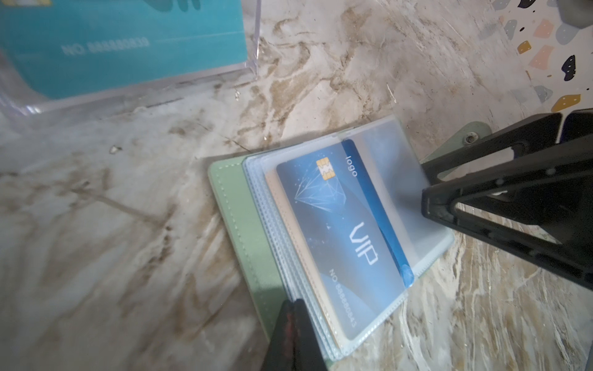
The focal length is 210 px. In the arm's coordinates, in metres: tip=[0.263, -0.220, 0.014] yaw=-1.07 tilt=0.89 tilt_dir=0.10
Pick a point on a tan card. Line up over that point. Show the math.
Tan card: pixel (272, 189)
Going straight down, the gripper lands at: (284, 313)
Gap right in the image ≈ -0.012 m
Gap up in the image ≈ 0.052 m
Image right, in the arm's axes = (cos(yaw), sin(yaw)) = (cos(-1.07), sin(-1.07)) = (0.480, -0.877)
Image up, in the arm's axes = (-sin(yaw), cos(yaw)) = (0.877, 0.480)
Move = gap right × image right + gap up × image up = -0.012 × (0.480, -0.877) + 0.052 × (0.877, 0.480) = (0.040, 0.035) m
Goal = tip + move = (0.263, -0.220) + (0.040, 0.035) = (0.303, -0.185) m
Distance to move = √(0.040² + 0.035²) = 0.053 m
Lined up before the move (within 0.02 m)? 0.053 ≥ 0.02, so no
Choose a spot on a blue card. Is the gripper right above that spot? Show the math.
Blue card: pixel (340, 237)
Going straight down, the gripper lands at: (284, 313)
Gap right in the image ≈ 0.024 m
Gap up in the image ≈ 0.032 m
Image right, in the arm's axes = (cos(yaw), sin(yaw)) = (cos(-1.07), sin(-1.07)) = (0.480, -0.877)
Image up, in the arm's axes = (-sin(yaw), cos(yaw)) = (0.877, 0.480)
Move = gap right × image right + gap up × image up = 0.024 × (0.480, -0.877) + 0.032 × (0.877, 0.480) = (0.040, -0.006) m
Goal = tip + move = (0.263, -0.220) + (0.040, -0.006) = (0.303, -0.226) m
Distance to move = √(0.040² + (-0.006)²) = 0.040 m
Lined up (within 0.02 m)? 0.040 ≥ 0.02, so no
